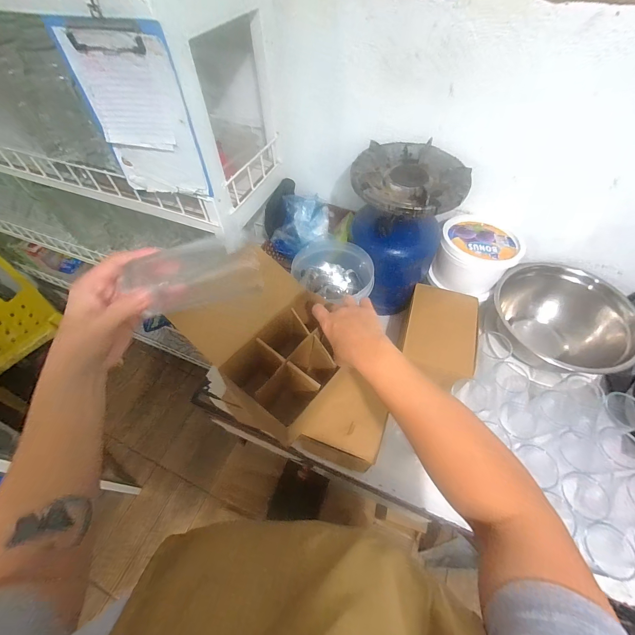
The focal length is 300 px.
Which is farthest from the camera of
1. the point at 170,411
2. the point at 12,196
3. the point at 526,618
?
the point at 170,411

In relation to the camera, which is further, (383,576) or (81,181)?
(81,181)

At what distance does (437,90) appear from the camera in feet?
1.856

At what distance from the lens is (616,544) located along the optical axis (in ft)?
1.520

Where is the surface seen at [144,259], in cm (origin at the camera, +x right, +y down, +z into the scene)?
(-16.9, -5.6, 29.1)

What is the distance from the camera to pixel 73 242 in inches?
39.64

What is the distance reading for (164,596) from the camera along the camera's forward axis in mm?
209

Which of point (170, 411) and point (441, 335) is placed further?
point (170, 411)

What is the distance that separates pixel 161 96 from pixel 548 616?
0.632 meters

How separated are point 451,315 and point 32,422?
2.147 ft

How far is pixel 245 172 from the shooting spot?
63.2 centimetres

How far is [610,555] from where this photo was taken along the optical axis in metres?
0.461

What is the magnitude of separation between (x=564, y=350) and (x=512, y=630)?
71.7 centimetres

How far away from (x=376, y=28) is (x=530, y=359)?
2.369 ft

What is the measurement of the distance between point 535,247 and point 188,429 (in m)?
1.510

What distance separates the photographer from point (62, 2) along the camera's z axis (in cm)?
36.2

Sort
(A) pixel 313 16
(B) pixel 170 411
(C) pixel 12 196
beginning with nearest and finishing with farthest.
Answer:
(A) pixel 313 16 < (C) pixel 12 196 < (B) pixel 170 411

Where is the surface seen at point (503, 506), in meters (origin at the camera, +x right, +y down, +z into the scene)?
(0.154, 0.156, 0.248)

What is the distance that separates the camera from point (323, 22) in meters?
0.530

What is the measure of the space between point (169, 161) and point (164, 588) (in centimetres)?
53.9

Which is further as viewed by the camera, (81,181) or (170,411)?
(170,411)

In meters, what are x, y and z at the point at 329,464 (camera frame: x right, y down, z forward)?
(0.024, 0.298, 0.609)

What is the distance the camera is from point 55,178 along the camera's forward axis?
2.289 feet
